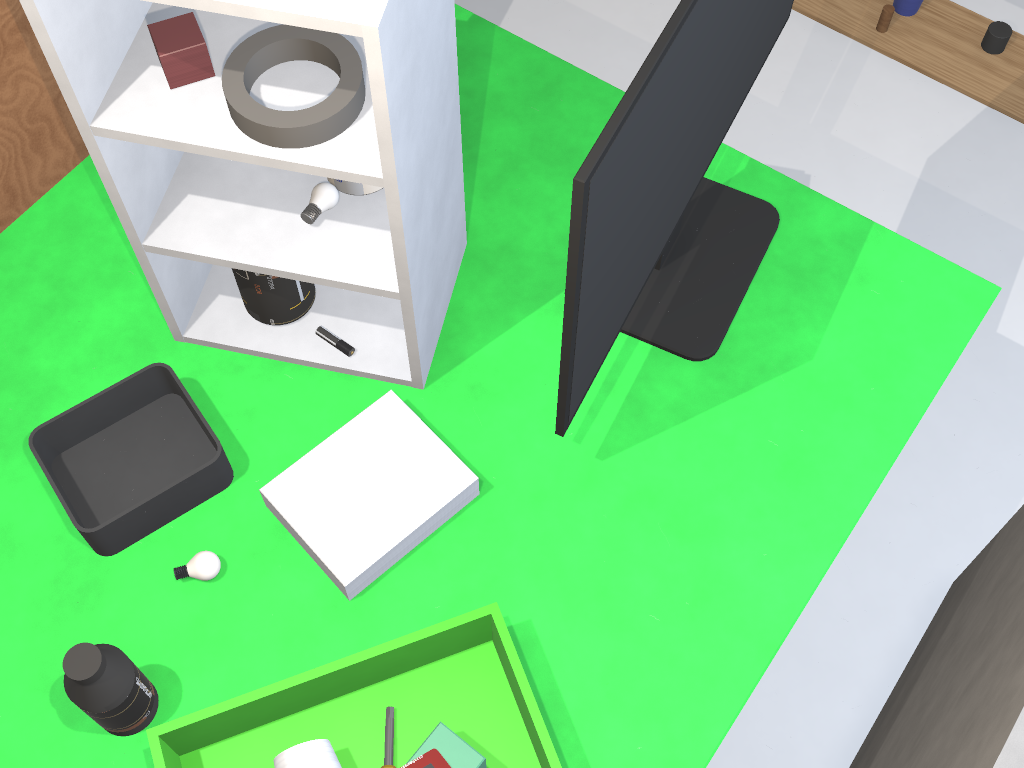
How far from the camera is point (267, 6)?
807mm

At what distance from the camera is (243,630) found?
1097mm

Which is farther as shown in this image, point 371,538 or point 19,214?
point 19,214

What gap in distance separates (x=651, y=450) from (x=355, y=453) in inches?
11.21

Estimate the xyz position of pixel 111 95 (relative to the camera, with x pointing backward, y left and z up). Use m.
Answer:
(-0.977, 0.320, 0.230)

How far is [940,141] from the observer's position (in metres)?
2.22

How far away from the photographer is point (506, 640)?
40.01 inches

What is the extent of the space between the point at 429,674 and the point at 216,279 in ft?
1.56

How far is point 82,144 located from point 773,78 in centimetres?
138.5

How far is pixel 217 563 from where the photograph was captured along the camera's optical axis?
1108 millimetres

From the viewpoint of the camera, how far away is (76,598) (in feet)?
3.65

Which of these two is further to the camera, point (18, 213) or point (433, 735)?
point (18, 213)

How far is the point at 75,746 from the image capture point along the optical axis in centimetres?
104.7

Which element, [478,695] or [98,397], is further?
[98,397]

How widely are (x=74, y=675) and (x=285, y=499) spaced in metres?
0.25

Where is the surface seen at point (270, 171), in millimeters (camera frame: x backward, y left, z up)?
(-1140, 225, 198)

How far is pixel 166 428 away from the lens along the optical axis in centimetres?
119.4

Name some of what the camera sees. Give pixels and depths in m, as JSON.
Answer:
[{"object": "cube", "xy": [181, 50], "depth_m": 0.951}]
